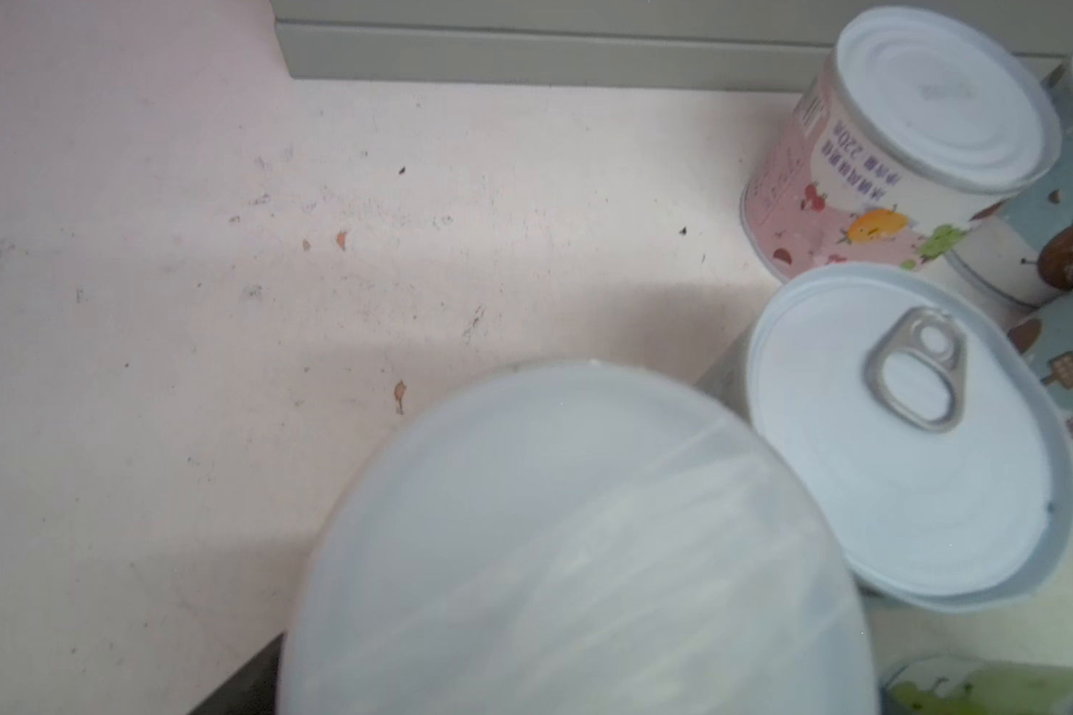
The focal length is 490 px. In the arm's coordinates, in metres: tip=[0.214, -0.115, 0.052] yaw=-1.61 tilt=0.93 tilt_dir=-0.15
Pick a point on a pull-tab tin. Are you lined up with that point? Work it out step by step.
Pull-tab tin: at (925, 335)
Where the gripper would land, going straight down: (540, 665)
Error right in the image ≈ 0.093 m
Error up in the image ≈ 0.066 m
Image right, in the arm's axes = (cos(yaw), sin(yaw)) = (cos(-1.61), sin(-1.61)) = (-0.039, -0.999)
Image up, in the arm's axes = (-sin(yaw), cos(yaw)) = (0.999, -0.039)
Move = error right · image right + error up · image up = 0.093 · (-0.039, -0.999) + 0.066 · (0.999, -0.039) = (0.062, -0.095) m
Goal = tip + move = (0.214, -0.115) + (0.062, -0.095) = (0.276, -0.210) m
Length of the move = √(0.062² + (-0.095)²) = 0.113 m
Lined up (within 0.02 m)? 0.113 ≥ 0.02, so no
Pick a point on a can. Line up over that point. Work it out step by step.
Can: at (920, 132)
Where the gripper would land, going straight down: (540, 665)
Error right in the image ≈ 0.115 m
Error up in the image ≈ 0.134 m
Image right, in the arm's axes = (cos(yaw), sin(yaw)) = (cos(-1.61), sin(-1.61)) = (-0.039, -0.999)
Image up, in the arm's axes = (-sin(yaw), cos(yaw)) = (0.999, -0.039)
Move = error right · image right + error up · image up = 0.115 · (-0.039, -0.999) + 0.134 · (0.999, -0.039) = (0.129, -0.120) m
Goal = tip + move = (0.214, -0.115) + (0.129, -0.120) = (0.343, -0.235) m
Length of the move = √(0.129² + (-0.120)²) = 0.176 m
Lined up before the move (within 0.02 m)? 0.176 ≥ 0.02, so no
